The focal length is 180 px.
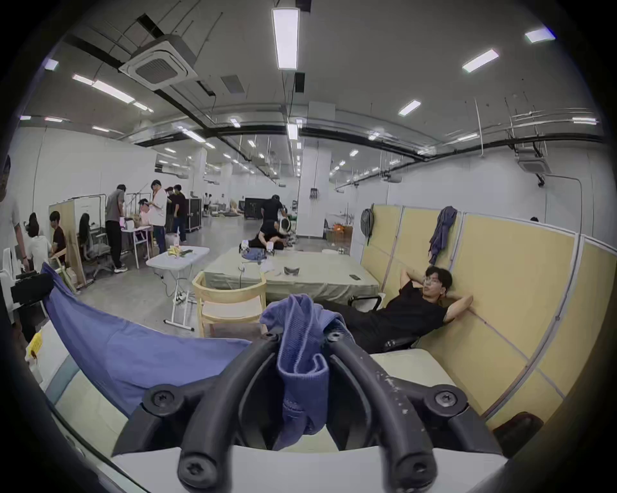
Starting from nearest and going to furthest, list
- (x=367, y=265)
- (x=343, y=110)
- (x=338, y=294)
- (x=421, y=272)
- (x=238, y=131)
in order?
(x=421, y=272) → (x=338, y=294) → (x=367, y=265) → (x=238, y=131) → (x=343, y=110)

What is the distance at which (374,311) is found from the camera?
123.5 centimetres

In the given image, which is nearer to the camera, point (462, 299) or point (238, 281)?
point (462, 299)

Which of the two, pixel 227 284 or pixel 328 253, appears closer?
pixel 227 284

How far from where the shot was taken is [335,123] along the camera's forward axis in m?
5.553

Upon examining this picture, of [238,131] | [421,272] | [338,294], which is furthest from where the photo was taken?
[238,131]

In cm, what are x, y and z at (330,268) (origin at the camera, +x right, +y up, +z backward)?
(27.3, -27.6, -229.7)

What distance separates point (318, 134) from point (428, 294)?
18.906 feet

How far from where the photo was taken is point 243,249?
261.8 cm

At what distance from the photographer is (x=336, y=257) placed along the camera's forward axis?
113.34 inches

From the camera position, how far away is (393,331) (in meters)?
0.999

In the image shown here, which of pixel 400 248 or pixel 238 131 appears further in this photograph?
pixel 238 131

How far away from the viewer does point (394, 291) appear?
2010mm

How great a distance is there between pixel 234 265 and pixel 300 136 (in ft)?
18.324

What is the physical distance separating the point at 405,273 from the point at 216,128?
22.088ft

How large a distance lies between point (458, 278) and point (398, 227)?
1153mm

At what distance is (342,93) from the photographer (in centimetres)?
463.1

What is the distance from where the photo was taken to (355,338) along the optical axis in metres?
1.006

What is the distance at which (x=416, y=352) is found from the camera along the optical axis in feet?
2.934

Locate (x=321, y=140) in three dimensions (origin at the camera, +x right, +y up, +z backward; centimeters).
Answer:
(47.0, 383.9, -581.7)

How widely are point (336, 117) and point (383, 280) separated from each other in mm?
6442

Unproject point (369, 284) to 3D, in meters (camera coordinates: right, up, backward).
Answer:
(0.662, -0.413, -1.895)

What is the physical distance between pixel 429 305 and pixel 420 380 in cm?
54.3
